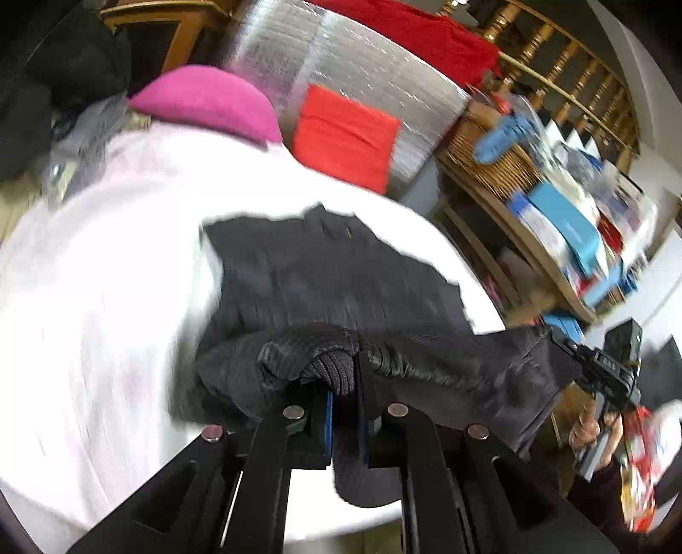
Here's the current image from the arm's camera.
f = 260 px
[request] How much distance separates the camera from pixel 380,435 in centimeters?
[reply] Roughly 6.9 centimeters.
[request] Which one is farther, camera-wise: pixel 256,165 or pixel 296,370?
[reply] Farther: pixel 256,165
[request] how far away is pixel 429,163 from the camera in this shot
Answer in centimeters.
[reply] I'd say 115.4 centimeters.
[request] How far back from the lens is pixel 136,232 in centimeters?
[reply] 32.6 centimeters, roughly.
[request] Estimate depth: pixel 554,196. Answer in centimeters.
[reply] Roughly 63.5 centimeters.
